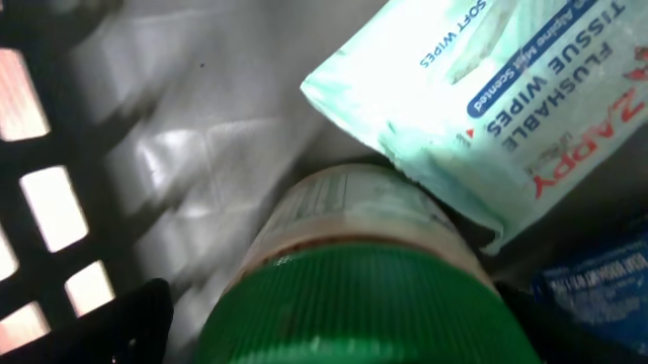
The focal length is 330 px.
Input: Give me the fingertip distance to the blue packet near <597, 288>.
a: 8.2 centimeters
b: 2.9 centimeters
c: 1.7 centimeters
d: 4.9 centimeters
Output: a
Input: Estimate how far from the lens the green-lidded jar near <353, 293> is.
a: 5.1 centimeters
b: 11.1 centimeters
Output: a
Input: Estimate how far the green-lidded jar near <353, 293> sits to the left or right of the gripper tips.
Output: 0.5 centimeters to the right.
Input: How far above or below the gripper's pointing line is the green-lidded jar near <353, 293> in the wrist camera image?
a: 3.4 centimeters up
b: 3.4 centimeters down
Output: a
